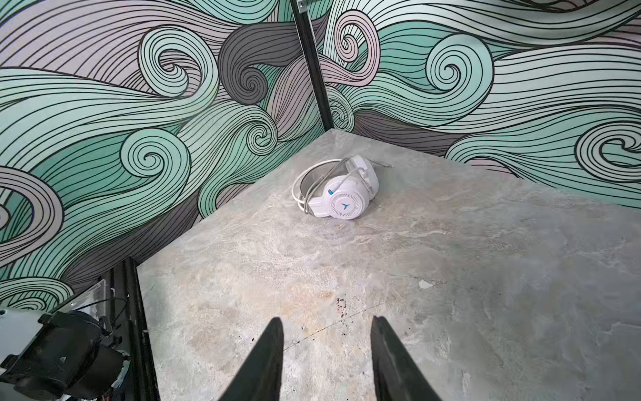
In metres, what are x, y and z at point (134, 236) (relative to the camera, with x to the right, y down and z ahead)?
(-0.502, 0.090, 0.644)

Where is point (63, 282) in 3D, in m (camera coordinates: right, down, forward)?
(-0.623, 0.186, 0.587)

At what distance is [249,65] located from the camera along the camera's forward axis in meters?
0.67

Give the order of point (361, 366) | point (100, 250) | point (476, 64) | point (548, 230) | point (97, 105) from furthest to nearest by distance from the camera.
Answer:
point (100, 250) → point (97, 105) → point (476, 64) → point (548, 230) → point (361, 366)

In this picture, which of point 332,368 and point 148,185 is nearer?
point 332,368

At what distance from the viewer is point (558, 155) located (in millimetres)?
422

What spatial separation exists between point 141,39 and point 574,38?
31.59 inches

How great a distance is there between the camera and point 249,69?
673 mm

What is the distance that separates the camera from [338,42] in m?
0.67

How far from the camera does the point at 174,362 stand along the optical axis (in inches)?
16.05

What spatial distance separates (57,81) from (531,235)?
0.92 metres

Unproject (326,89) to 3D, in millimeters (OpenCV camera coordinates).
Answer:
(23, -369, 822)

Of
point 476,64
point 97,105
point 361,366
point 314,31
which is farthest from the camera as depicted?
point 314,31

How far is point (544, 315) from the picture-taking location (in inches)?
12.01

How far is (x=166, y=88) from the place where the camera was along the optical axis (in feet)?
1.88

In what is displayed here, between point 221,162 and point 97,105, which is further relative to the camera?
point 221,162

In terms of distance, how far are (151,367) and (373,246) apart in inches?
17.49

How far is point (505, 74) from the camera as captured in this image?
0.42m

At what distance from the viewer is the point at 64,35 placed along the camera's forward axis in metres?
0.45

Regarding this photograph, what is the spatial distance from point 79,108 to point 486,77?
833 millimetres

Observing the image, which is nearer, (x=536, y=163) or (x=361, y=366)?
(x=361, y=366)

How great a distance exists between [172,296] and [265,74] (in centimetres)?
60.4

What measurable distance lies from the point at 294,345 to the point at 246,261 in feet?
0.70
